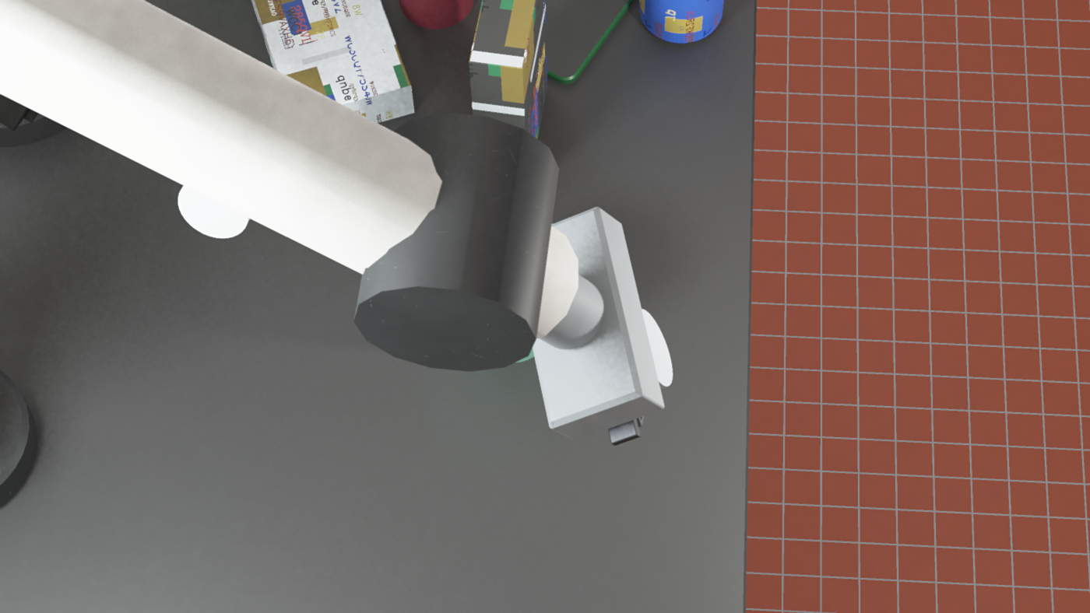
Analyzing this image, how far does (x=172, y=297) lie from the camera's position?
5.363 feet

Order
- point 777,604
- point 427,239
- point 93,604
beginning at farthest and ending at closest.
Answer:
point 777,604, point 93,604, point 427,239

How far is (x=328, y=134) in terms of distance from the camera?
3.484ft

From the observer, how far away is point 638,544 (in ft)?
5.052

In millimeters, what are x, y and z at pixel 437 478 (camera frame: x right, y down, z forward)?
(-76, 122, 1565)

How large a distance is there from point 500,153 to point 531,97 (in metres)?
0.515

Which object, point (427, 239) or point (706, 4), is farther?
point (706, 4)

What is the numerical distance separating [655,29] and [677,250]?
19.1 centimetres

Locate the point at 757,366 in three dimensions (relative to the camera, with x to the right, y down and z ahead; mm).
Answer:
(250, 71, 2589)

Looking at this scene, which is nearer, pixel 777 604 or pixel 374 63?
pixel 374 63

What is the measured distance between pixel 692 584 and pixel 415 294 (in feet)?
1.727

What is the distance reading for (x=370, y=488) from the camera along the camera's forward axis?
5.125 feet

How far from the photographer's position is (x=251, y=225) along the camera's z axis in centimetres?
166.2

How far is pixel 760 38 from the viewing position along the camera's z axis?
280.3 centimetres

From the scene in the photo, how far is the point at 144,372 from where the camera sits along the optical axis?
63.25 inches

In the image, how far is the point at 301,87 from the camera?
3.517 ft

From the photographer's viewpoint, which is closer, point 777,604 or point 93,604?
point 93,604

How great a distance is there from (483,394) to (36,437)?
1.052 feet

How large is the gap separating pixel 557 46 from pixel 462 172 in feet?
2.141

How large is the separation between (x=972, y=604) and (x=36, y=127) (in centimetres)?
124.8

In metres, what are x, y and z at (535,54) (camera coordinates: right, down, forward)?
(-0.007, -0.182, 1.593)

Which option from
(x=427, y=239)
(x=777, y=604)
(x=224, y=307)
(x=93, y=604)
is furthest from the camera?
(x=777, y=604)

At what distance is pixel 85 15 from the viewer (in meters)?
1.018
